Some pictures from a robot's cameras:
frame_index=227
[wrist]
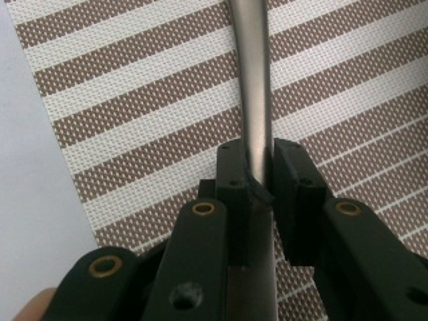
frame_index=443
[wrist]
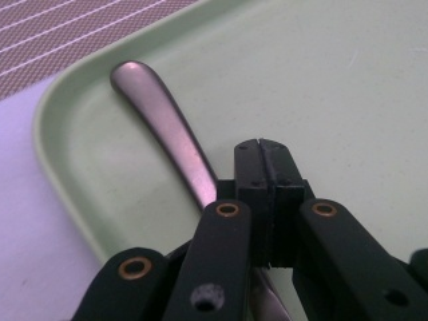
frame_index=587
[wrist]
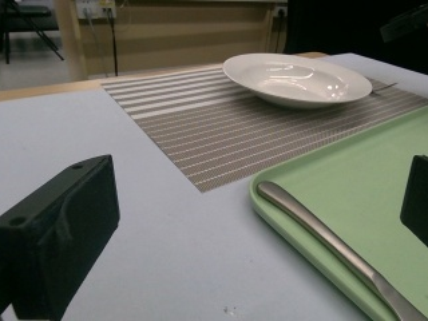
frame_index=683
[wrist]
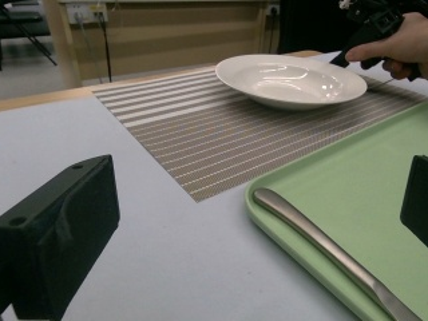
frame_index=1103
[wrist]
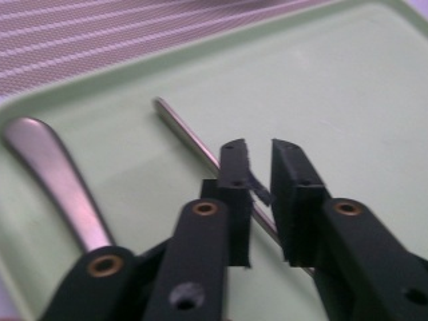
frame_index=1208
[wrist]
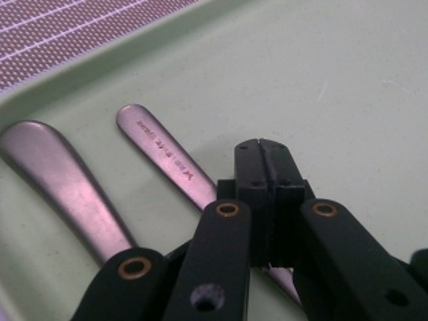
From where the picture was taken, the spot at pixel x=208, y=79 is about 127 mm away.
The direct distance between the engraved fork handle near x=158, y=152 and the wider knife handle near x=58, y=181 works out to 35 mm.
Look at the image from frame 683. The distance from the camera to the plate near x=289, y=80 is 472 mm.
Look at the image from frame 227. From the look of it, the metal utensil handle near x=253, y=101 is 100 mm from the camera.
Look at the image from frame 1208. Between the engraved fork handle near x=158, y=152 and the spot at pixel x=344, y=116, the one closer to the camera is the engraved fork handle near x=158, y=152.
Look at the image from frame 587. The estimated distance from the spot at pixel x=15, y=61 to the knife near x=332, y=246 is 3296 mm.
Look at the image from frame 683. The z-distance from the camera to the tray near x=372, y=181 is 260 mm.
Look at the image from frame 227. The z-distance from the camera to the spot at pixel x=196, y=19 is 122 mm.
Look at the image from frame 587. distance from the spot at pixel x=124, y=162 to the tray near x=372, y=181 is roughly 229 mm
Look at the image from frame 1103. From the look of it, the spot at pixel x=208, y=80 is 174 mm from the camera.
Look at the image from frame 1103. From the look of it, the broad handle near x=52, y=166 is 119 mm from the camera.
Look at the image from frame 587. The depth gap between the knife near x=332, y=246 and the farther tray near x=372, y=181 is 73 mm.
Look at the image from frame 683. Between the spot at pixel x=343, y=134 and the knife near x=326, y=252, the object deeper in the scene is the spot at pixel x=343, y=134.
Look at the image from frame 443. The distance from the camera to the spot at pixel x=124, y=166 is 114 mm.
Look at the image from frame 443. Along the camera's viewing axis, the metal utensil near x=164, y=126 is 120 mm out.
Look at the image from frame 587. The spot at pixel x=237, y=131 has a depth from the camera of 333 mm.
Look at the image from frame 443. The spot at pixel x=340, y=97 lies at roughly 131 mm from the camera.
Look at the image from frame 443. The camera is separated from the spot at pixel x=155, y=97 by 125 mm.
